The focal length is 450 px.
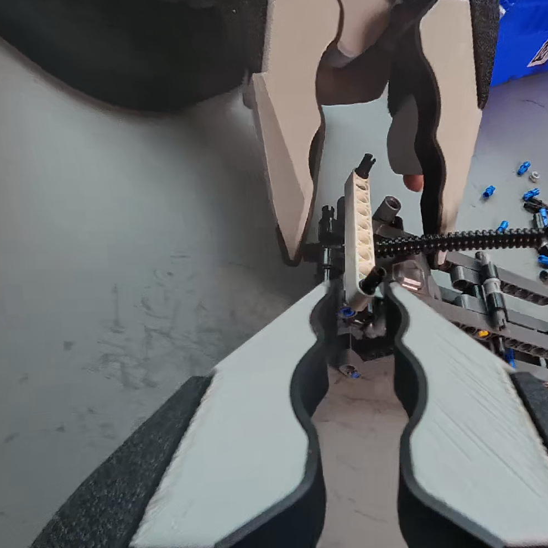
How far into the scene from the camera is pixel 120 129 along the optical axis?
10.23 inches

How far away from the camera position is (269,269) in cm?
22.4

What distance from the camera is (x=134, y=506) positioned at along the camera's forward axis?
0.07 meters

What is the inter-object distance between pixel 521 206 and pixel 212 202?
0.730 ft

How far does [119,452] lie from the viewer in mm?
81

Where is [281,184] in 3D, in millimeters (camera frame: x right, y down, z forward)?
(5, -30, 168)

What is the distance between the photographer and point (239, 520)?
0.06 meters

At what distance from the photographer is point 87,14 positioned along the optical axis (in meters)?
0.28

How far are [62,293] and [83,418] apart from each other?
5.3 cm

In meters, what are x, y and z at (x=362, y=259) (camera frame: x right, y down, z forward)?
(0.031, -0.004, 0.147)

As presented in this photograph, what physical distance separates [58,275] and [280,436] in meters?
0.15

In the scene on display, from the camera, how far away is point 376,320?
160 millimetres

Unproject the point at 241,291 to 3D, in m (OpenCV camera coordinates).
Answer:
(-0.012, 0.010, 0.213)

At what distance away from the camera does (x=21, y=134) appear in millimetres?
243

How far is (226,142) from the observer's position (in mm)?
274
